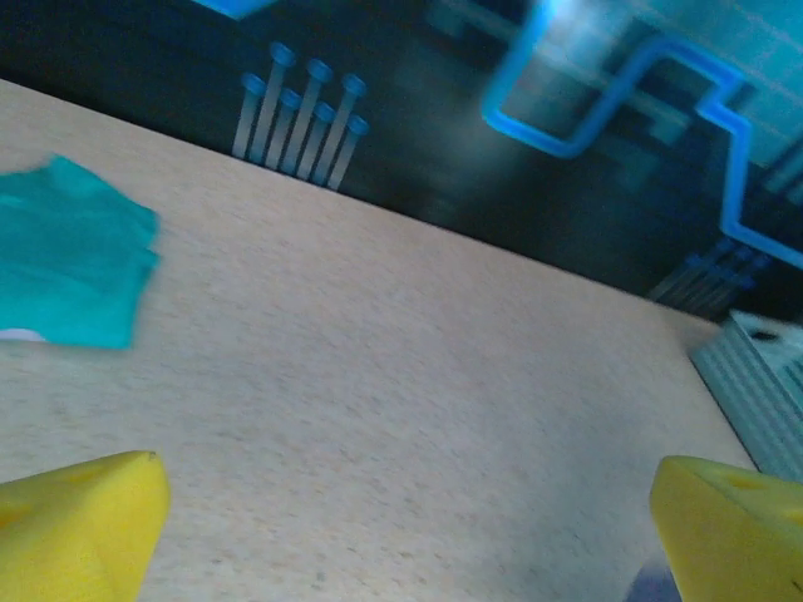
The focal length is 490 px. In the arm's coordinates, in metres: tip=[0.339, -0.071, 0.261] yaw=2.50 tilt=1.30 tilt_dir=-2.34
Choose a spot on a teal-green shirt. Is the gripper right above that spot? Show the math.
Teal-green shirt: at (68, 270)
Spot straight below the gripper: below the image
Error right in the image ≈ -0.151 m
Error up in the image ≈ 0.192 m
Image right, in the arm's axes = (cos(yaw), sin(yaw)) = (cos(2.50), sin(2.50)) = (-0.801, 0.598)
Image up, in the arm's axes = (-sin(yaw), cos(yaw)) = (-0.598, -0.801)
Move = error right × image right + error up × image up = -0.151 × (-0.801, 0.598) + 0.192 × (-0.598, -0.801) = (0.006, -0.244) m
Goal = tip + move = (0.339, -0.071) + (0.006, -0.244) = (0.345, -0.315) m
Length of the move = √(0.006² + (-0.244)²) = 0.244 m
Lined up (within 0.02 m)? 0.244 ≥ 0.02, so no
